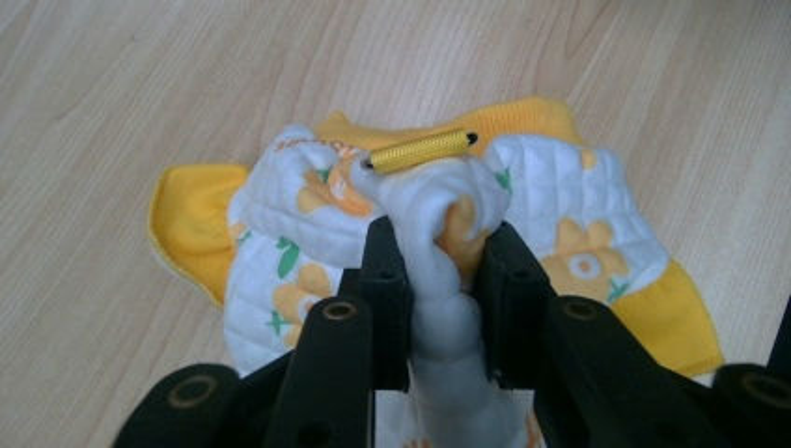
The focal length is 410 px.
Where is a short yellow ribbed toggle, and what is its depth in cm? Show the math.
Location: (400, 155)
Opposite edges: (370, 163), (468, 139)
Size in pixels = √((468 − 370)² + (163 − 139)²) = 101 px
Actual size ≈ 2.3 cm
Distance from the camera = focal length × actual size ÷ size in pixels = 410 × 2.3 ÷ 101 = 9.3 cm
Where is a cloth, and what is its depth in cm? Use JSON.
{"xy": [545, 182], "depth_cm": 12.9}
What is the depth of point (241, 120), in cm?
20.2
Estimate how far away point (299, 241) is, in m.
0.13
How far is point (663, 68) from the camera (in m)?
0.20
